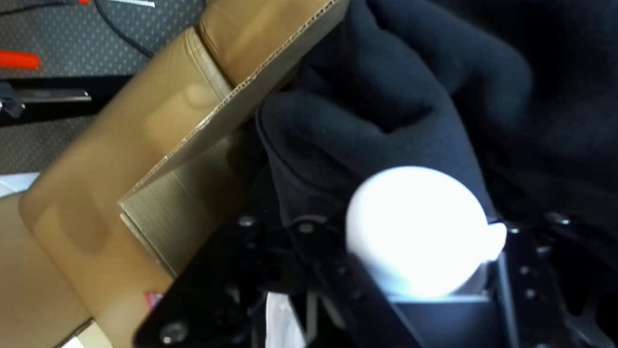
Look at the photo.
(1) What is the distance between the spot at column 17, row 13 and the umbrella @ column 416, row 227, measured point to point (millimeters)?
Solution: About 1693 millimetres apart.
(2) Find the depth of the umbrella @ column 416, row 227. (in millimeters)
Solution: Approximately 110 millimetres.
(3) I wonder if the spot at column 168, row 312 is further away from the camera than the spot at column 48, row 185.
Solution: Nope
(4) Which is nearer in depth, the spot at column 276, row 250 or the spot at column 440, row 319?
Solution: The spot at column 440, row 319.
